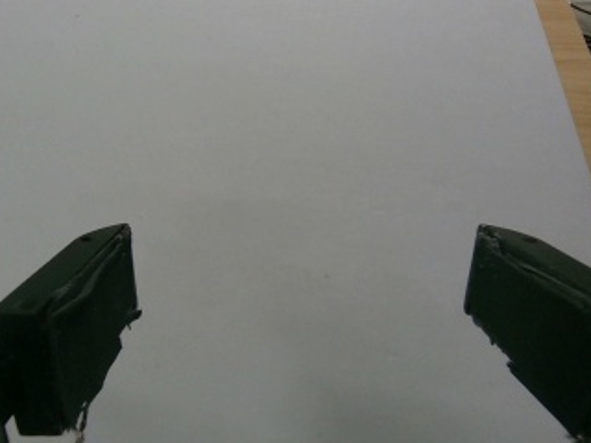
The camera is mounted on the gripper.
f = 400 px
If I'm looking through this camera, how far away is the bare tabletop at (290, 120), in inches? A rough figure will do.
Answer: 9 in
Can you estimate how far the spot at pixel (111, 244) is from the bare tabletop at (290, 120), in inches? A rough figure will do.
Answer: 6 in
Compute the depth of the spot at pixel (577, 220) in camera coordinates. Use inches. A rough figure will do.
Answer: 7 in
How far away from the viewer does the spot at pixel (468, 226) sit, in inches? A rough figure will do.
Answer: 7 in
